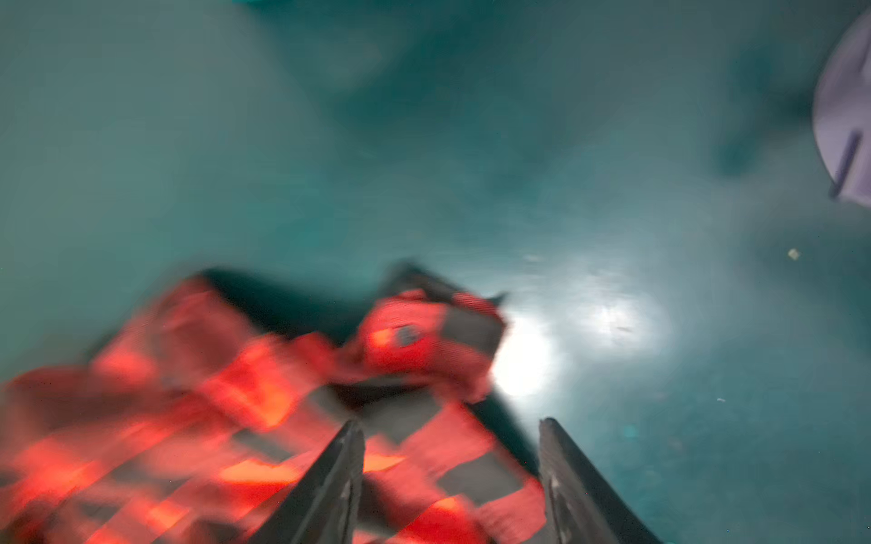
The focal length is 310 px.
Sideways, where's the shirt at (414,338) compared to the fingertips in centimeters? Roughly is fine.
-> 1cm to the left
how far is the shirt at (414,338) in front of gripper along the direction its pointing
[1] 17cm [2] 28cm [3] 11cm [4] 7cm
-> 4
